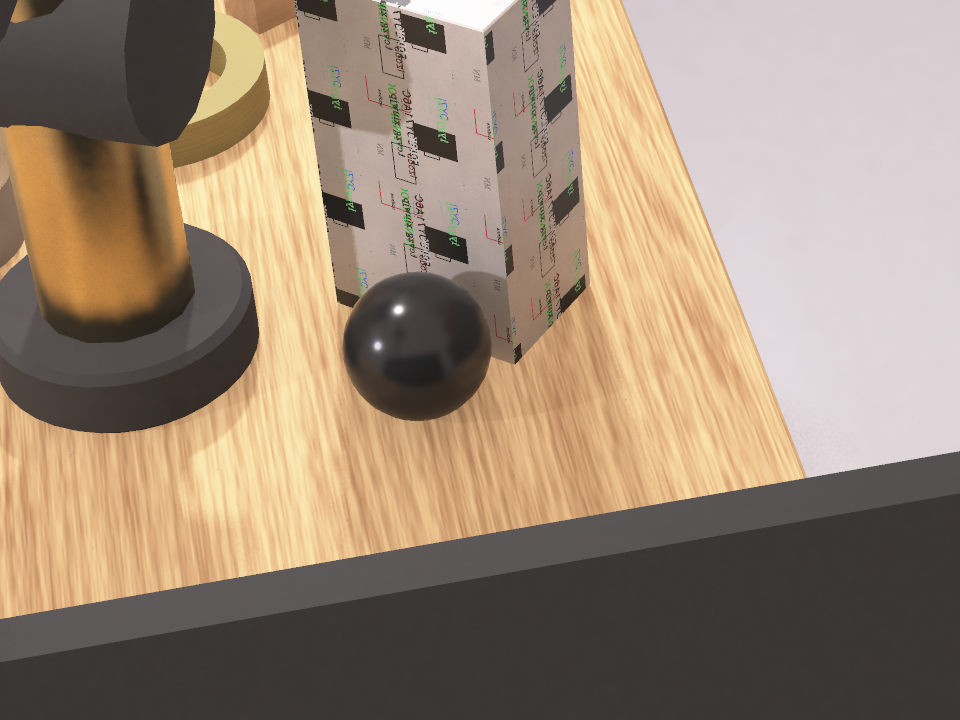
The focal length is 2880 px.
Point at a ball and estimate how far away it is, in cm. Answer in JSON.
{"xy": [416, 346], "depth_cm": 125.3}
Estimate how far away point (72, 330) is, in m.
1.304
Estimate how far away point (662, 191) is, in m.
1.416
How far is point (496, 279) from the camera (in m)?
1.294
